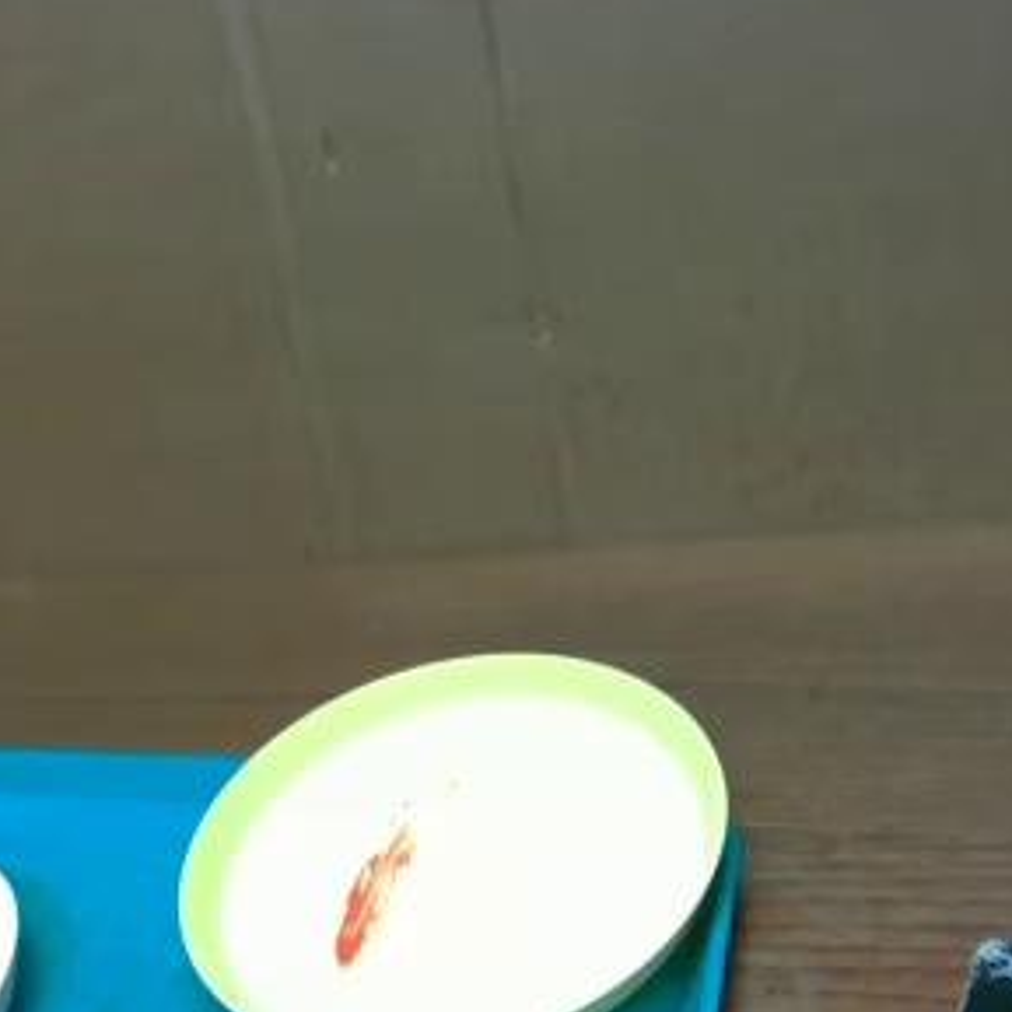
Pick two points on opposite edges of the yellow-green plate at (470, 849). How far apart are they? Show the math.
Physical size: about 18.2 cm
Edge pixels: (206, 989), (708, 739)
Size in pixels = sqrt((708 - 206)^2 + (989 - 739)^2) = 561 px
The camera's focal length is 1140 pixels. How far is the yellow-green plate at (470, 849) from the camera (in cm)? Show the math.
Depth = focal length * physical size / size in pixels = 1140 * 18.2 / 561 = 37.0 cm
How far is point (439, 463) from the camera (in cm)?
67.1
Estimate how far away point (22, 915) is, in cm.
43.5
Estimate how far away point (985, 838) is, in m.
0.365
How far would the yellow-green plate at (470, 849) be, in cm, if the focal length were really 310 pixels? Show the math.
Depth = focal length * physical size / size in pixels = 310 * 18.2 / 561 = 10.1 cm
